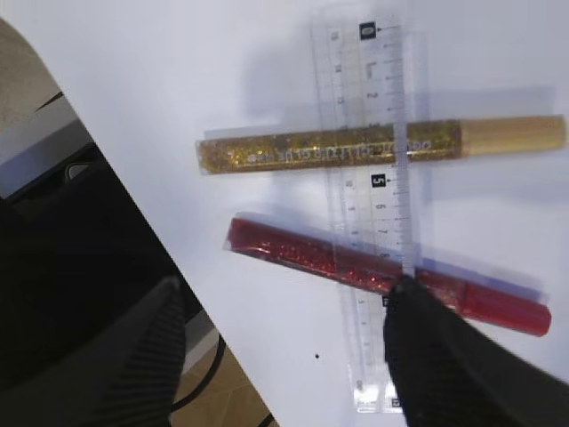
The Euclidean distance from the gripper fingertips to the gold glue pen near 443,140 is 76 mm.
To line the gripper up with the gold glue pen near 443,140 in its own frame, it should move 56 mm to the right and 29 mm up.
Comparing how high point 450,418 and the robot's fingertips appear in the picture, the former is lower.
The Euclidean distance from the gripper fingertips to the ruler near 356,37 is 82 mm.
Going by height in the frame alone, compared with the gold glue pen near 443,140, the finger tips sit lower.
